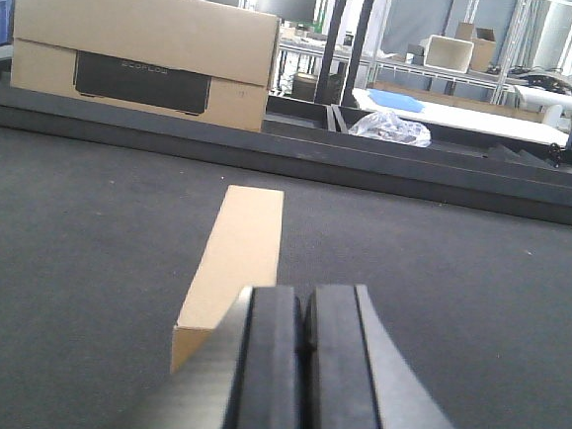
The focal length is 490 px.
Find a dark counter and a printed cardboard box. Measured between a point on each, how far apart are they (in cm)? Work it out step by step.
Dark counter: pixel (465, 290), depth ≈ 67.4 cm
Printed cardboard box: pixel (138, 51), depth ≈ 91.1 cm
Difference across the image ≈ 65.2 cm
Depth difference = 91.1 - 67.4 = 23.7 cm
Total distance = √(difference across the image² + depth difference²) = √(65.2² + 23.7²) = 69.4 cm
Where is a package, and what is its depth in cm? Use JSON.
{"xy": [235, 259], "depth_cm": 34.3}
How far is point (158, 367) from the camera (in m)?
0.438
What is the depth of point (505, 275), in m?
0.740
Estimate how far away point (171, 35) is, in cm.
90.6
